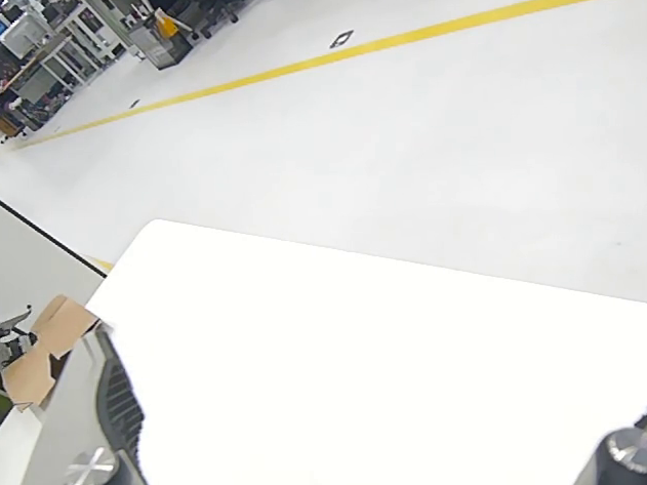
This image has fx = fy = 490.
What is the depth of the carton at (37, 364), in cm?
66.0
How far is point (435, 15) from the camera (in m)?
2.10
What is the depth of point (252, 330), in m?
0.49
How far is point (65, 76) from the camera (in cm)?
417.3
